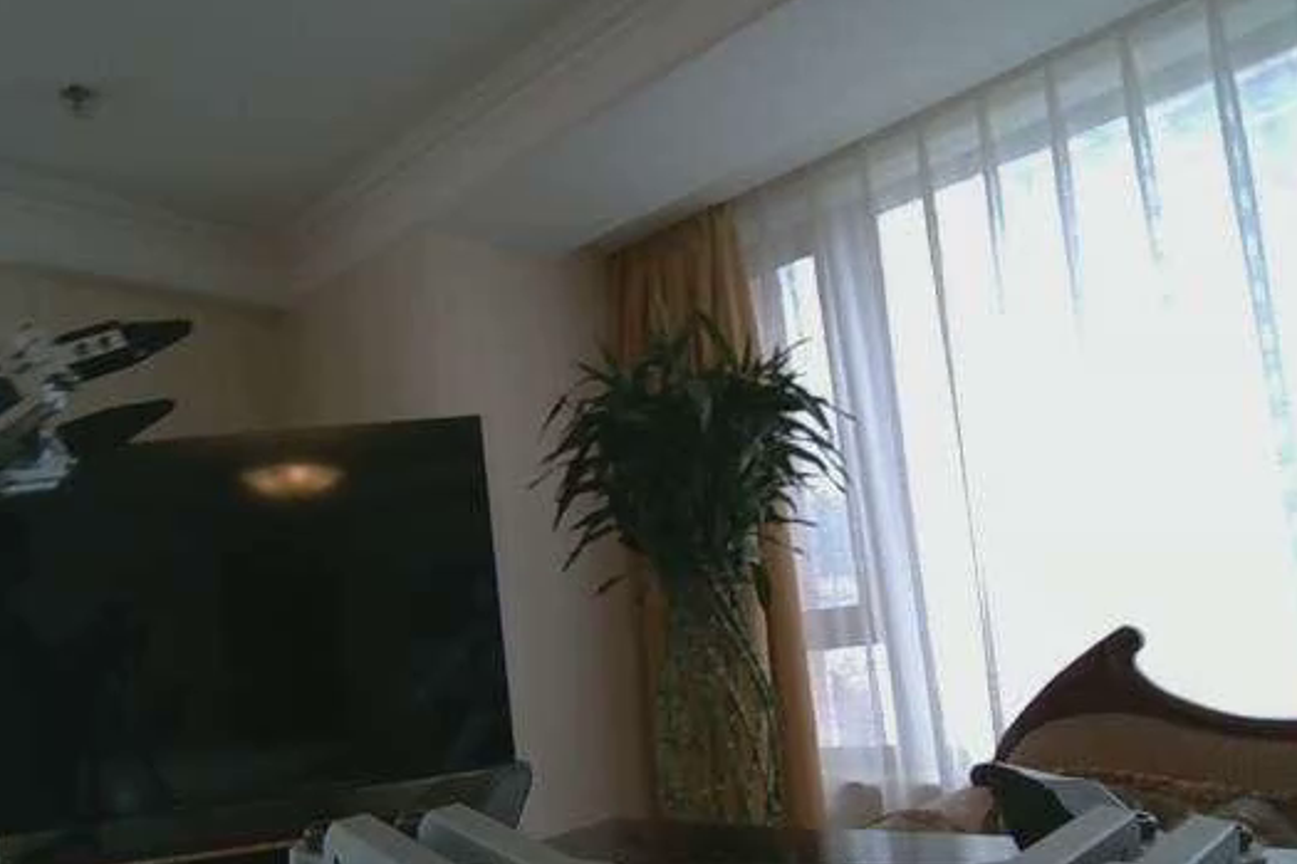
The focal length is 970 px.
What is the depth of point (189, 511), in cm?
234.8
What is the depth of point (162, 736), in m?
2.283
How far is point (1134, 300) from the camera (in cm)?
230.4
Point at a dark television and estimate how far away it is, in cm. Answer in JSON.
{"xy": [214, 625], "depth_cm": 232.9}
